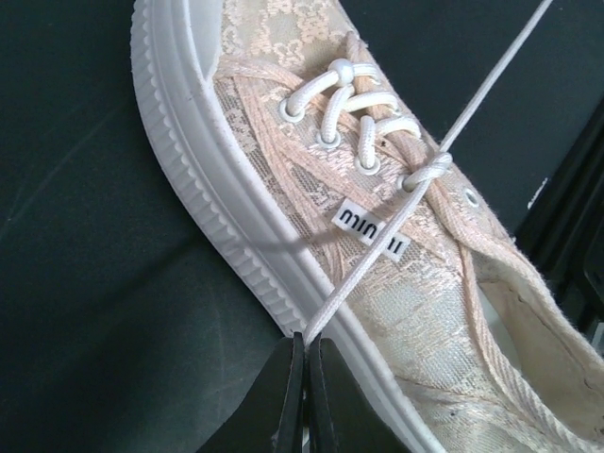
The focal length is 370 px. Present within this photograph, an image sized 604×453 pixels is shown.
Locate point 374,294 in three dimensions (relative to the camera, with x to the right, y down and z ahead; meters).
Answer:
(0.023, 0.021, 0.118)

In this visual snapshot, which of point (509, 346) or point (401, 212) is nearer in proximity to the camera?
point (401, 212)

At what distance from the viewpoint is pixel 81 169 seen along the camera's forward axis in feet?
0.450

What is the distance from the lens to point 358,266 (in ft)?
0.358

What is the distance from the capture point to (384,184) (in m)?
0.123

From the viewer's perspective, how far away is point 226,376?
145mm

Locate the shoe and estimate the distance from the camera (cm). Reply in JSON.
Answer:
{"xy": [406, 284], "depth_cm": 11.7}

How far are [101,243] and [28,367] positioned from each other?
0.149ft

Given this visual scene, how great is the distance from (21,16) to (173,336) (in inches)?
5.29

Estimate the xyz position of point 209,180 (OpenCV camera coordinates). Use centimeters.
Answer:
(-3.3, -1.7, 13.0)

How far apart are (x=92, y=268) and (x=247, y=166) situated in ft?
0.223

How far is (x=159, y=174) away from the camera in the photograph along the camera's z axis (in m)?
0.150

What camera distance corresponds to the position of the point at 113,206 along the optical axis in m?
0.140

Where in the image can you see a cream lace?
[377, 249]

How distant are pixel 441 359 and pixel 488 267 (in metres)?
0.037

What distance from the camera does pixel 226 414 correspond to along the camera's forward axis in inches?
5.58

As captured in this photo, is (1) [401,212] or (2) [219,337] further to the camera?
(2) [219,337]

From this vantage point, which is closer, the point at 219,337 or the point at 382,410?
the point at 382,410

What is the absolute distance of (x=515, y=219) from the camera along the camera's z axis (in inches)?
9.99
